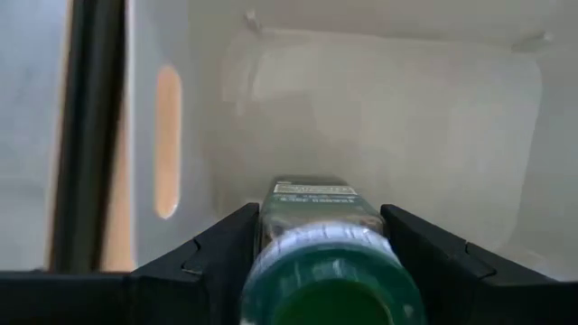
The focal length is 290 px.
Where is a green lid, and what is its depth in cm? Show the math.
Position in the image: (330, 278)
Edge pixels: (250, 273), (406, 273)
Span in pixels = 406 - 250 = 156 px
Physical span ≈ 3.5 cm
Depth = focal length · physical span / span in pixels = 290 · 3.5 / 156 = 6.5 cm
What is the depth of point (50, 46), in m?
0.164
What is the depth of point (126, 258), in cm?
18.0
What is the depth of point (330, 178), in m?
0.171
